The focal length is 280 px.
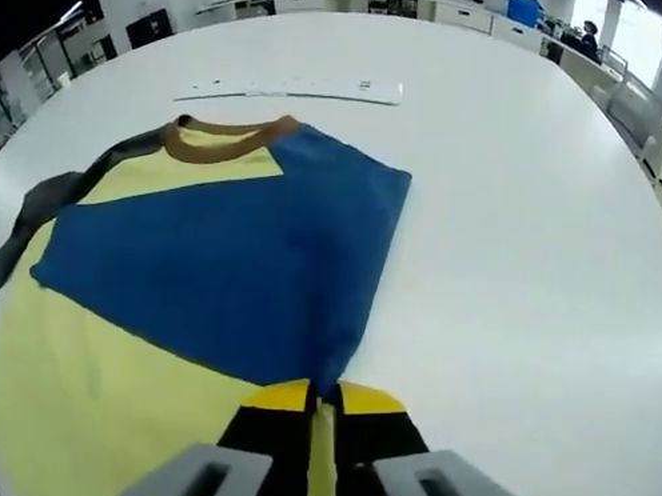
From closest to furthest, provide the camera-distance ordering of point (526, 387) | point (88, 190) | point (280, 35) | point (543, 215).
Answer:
point (526, 387), point (543, 215), point (88, 190), point (280, 35)

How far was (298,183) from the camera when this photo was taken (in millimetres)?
176

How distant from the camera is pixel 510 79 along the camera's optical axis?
1.037 ft

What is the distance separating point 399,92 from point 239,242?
0.235 metres

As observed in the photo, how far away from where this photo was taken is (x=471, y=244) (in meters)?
0.158

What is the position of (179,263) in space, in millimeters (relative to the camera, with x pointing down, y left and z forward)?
(9, 85, 142)

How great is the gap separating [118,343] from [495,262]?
0.749 feet

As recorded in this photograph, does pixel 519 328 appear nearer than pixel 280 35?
Yes

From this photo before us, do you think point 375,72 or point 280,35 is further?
point 280,35

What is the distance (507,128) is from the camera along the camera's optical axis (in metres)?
0.231

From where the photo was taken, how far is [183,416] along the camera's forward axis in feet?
0.336

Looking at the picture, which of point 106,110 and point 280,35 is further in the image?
point 280,35

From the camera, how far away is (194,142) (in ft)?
0.727

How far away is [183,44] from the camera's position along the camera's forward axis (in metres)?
0.505

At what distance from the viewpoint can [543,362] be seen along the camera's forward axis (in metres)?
0.114

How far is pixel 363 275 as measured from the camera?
13.8 centimetres

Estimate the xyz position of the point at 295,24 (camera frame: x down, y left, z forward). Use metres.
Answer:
(-0.500, 0.072, 0.477)

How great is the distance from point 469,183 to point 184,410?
0.227 meters

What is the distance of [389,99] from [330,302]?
22.3 centimetres

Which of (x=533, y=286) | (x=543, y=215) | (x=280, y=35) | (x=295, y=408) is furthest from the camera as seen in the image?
(x=280, y=35)

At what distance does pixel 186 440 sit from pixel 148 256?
0.108 metres

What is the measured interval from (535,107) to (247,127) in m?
0.362

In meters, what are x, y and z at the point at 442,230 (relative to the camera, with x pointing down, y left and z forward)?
(-0.011, -0.069, 0.165)
